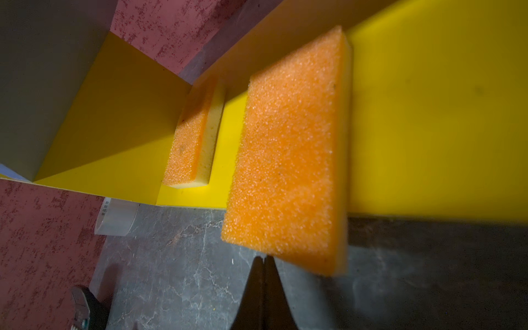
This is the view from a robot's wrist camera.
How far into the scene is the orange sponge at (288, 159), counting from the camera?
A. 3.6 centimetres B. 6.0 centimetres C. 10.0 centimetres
C. 10.0 centimetres
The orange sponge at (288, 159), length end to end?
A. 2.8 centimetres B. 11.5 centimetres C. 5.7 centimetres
B. 11.5 centimetres
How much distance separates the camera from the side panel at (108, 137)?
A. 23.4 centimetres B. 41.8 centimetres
A. 23.4 centimetres
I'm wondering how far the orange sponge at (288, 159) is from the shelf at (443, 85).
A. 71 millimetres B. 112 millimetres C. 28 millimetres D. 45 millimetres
A. 71 millimetres
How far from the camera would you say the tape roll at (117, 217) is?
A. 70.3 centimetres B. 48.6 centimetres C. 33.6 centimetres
C. 33.6 centimetres
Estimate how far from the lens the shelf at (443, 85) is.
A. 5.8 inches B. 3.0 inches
B. 3.0 inches
